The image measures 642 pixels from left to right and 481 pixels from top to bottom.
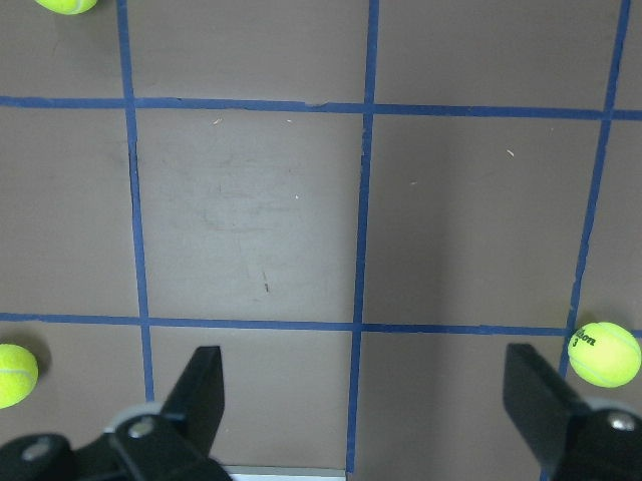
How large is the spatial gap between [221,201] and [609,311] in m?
0.446

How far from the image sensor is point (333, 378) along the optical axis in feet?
1.799

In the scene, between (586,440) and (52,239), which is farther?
(52,239)

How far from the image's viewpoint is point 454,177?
48.8 centimetres

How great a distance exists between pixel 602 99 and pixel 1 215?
0.636 m

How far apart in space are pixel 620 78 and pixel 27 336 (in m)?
0.694

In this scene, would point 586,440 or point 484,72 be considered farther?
point 484,72

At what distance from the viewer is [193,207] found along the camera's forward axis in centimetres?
49.8

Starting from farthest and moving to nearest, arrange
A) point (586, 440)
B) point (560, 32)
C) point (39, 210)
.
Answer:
1. point (39, 210)
2. point (560, 32)
3. point (586, 440)

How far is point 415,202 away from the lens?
495mm

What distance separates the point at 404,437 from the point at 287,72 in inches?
17.30

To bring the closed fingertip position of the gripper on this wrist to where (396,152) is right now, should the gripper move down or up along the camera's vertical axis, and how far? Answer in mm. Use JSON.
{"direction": "up", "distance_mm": 127}

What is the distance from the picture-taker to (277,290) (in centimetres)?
52.1

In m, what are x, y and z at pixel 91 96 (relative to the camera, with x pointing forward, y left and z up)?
(0.469, 0.238, 0.143)

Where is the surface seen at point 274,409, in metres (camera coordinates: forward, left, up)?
(0.559, 0.065, -0.203)

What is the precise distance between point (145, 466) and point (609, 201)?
1.740 ft

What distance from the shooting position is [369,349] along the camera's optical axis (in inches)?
21.20

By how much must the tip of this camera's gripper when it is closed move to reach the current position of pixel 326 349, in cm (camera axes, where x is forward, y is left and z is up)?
(38.0, 1.4, -8.8)

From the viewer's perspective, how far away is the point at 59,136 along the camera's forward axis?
0.479m

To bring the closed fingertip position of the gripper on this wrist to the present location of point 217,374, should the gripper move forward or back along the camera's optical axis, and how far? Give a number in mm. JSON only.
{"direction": "back", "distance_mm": 21}

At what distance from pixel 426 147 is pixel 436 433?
0.341 metres

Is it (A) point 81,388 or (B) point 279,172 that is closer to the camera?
(B) point 279,172

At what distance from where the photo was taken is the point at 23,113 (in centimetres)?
47.4

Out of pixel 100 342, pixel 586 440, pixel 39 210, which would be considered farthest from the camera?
pixel 100 342

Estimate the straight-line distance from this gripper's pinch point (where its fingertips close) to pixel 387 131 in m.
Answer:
0.353

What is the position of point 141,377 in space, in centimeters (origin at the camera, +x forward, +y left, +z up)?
(54.9, 21.9, -16.2)

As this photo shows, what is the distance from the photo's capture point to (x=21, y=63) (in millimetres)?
462
